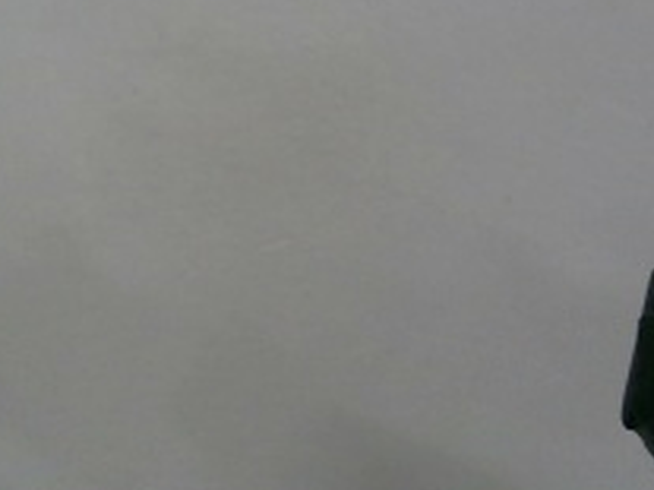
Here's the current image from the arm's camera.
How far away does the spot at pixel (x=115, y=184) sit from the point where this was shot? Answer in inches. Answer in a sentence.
The range from the camera to the spot at pixel (x=115, y=184) is 6.4 in.

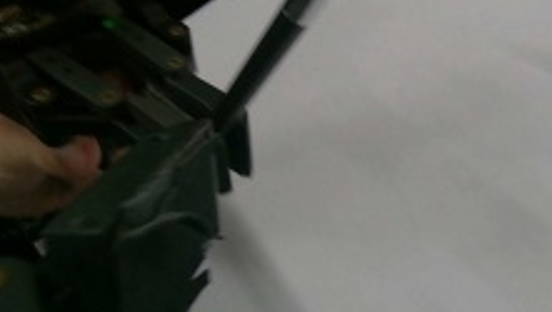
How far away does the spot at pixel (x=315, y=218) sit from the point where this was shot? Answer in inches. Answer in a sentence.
The range from the camera to the spot at pixel (x=315, y=218) is 11.7 in.

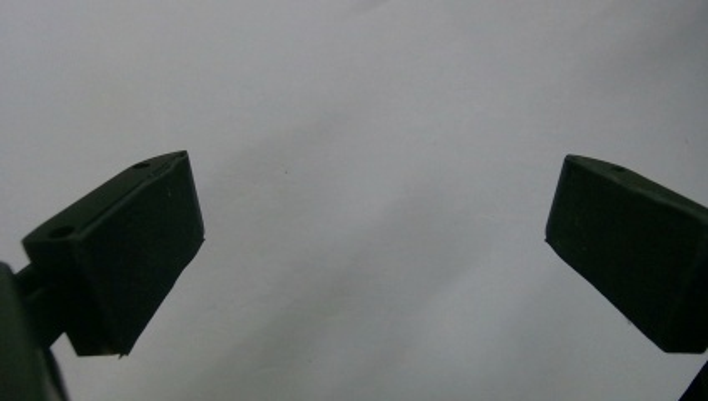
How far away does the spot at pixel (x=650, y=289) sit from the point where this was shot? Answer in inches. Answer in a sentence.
The range from the camera to the spot at pixel (x=650, y=289) is 2.7 in.

